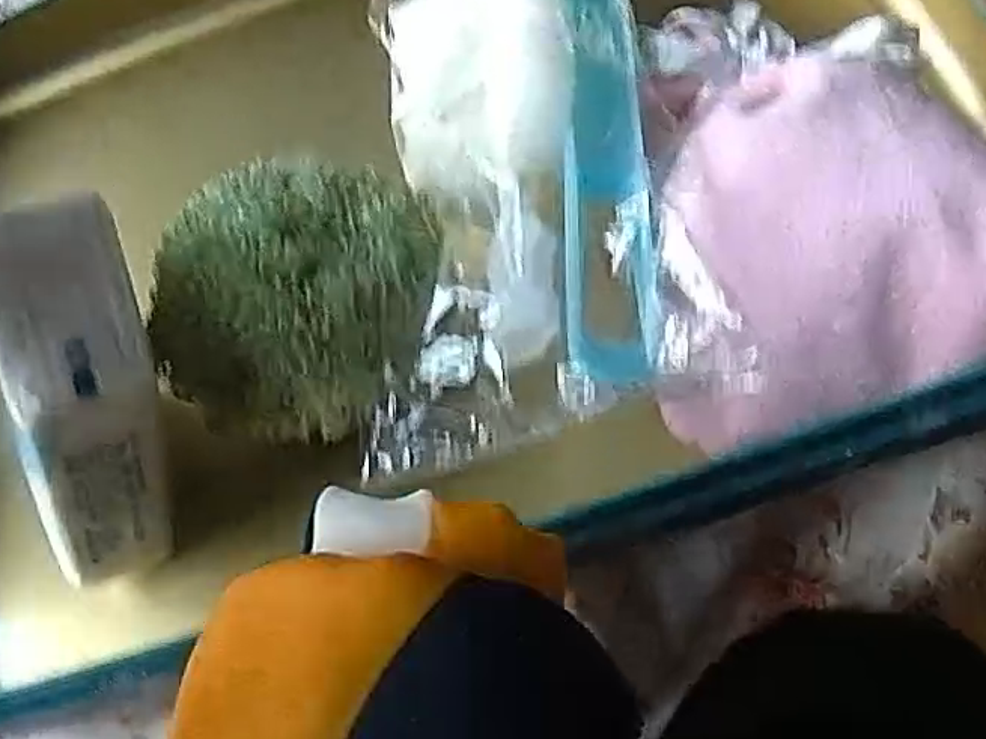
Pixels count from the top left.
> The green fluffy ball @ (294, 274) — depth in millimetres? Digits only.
221
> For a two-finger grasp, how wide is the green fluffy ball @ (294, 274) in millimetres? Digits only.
57
